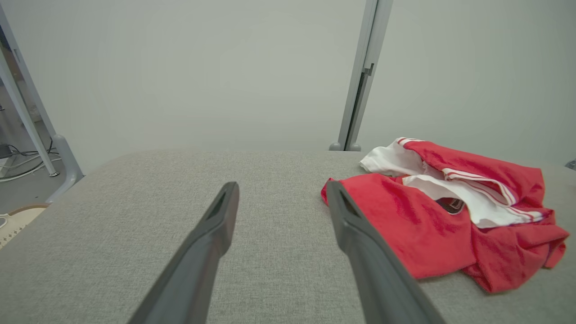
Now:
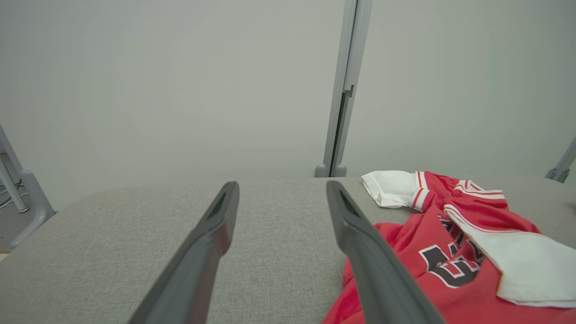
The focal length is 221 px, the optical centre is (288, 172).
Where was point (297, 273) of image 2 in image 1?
[314, 219]
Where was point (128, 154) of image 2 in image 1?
[153, 121]
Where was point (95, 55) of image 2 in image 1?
[126, 23]
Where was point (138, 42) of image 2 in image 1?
[167, 11]
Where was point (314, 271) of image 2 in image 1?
[329, 219]
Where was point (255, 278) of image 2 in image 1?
[277, 220]
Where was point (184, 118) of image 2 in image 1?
[207, 89]
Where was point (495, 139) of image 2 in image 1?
[514, 127]
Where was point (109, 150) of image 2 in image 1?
[136, 117]
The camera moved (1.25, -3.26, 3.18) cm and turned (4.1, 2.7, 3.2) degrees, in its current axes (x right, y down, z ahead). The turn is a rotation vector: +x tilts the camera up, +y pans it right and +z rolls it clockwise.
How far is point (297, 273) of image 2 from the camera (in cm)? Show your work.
In image 1: (314, 219)
Lens distortion: small
Without the rotation = (314, 219) rotated by (-4.1, -2.7, -3.2) degrees = (307, 234)
Disparity in y = 234 − 273 = -39 px
Pixels from centre = 234 − 172 = 62 px
Depth = (focal length × move down − pixels from centre × move ahead) / disparity = (221 × (-3.26) − 62 × 3.18) / (-39) = (-720.46 − 197.16) / (-39) = -917.62 / (-39) = 23.5 cm
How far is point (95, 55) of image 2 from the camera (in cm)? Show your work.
In image 1: (126, 23)
Lens distortion: too large to triangulate
Depth ≈ 53.5 cm
